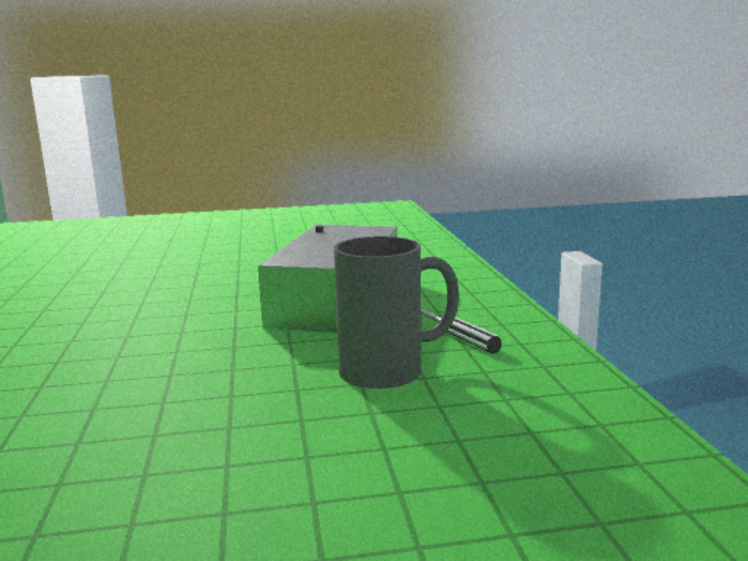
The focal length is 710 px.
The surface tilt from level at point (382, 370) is 90°.
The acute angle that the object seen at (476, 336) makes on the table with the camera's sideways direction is 58°.
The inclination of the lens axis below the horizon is 17°.
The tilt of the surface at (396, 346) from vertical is 0°.
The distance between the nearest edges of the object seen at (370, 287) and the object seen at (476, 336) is 3.7 cm.
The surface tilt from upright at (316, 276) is 0°.
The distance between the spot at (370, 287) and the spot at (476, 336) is 13.9 cm.
